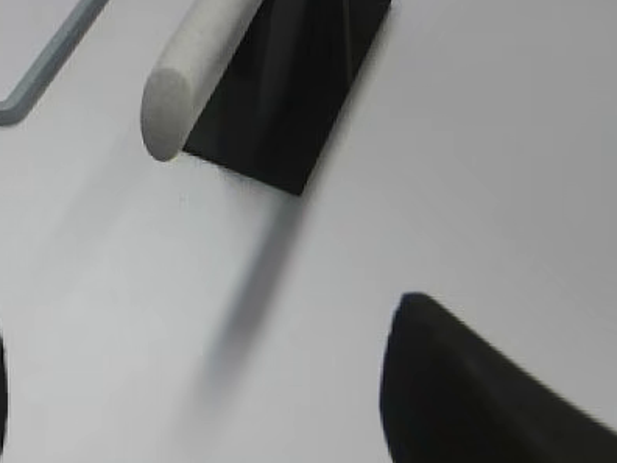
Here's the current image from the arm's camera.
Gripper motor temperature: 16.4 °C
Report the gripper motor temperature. The gripper motor temperature is 16.4 °C.
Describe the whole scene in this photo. A plain, pale surface fills most of the view, with a whitish rounded cylinder lying beside a flat black rectangular piece near the top. Part of a grey bent rod shows in the top left corner. A blurry black shape, likely part of the gripper, comes in from the bottom right.
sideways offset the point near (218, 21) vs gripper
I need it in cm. 1.0 centimetres to the right, roughly.
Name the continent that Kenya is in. Africa
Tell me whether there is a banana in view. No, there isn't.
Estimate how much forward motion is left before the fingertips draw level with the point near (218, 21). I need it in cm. Roughly 17.0 centimetres.
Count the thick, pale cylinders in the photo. There is one thick, pale cylinder.
